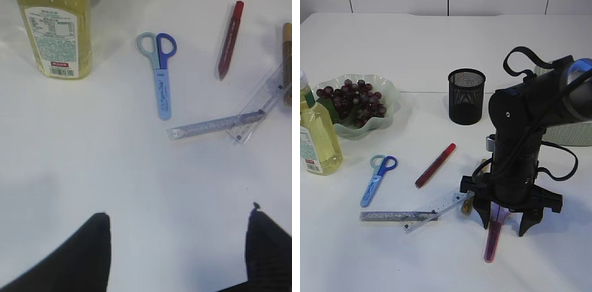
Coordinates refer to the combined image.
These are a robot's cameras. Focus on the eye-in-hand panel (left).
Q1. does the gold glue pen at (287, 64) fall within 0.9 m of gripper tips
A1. yes

